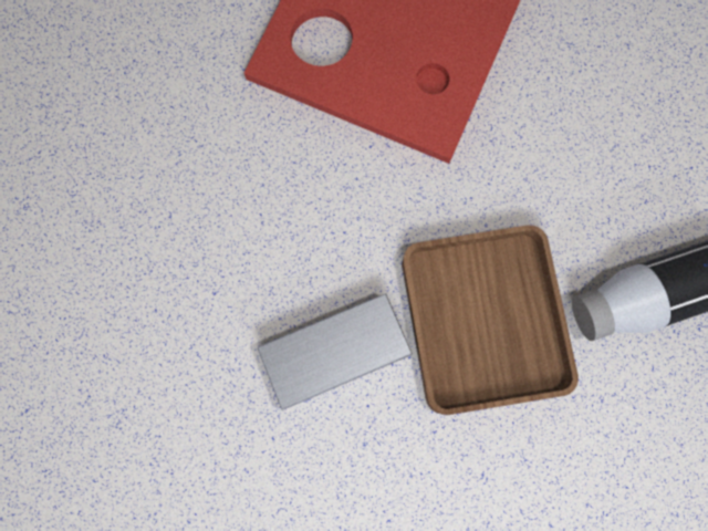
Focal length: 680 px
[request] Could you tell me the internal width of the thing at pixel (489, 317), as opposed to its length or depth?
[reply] 88 millimeters.
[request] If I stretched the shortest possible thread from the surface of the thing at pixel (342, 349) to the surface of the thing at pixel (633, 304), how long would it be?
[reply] 110 millimeters.
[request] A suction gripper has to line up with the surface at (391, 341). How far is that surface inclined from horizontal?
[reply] 0 deg.
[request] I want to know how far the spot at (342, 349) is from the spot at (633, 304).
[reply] 179 millimeters.
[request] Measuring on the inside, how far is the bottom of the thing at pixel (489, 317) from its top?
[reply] 15 millimeters.
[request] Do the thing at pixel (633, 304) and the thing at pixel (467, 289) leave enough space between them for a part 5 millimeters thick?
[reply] Yep.
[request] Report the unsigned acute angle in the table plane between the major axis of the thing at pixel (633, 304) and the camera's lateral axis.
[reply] 19 deg.
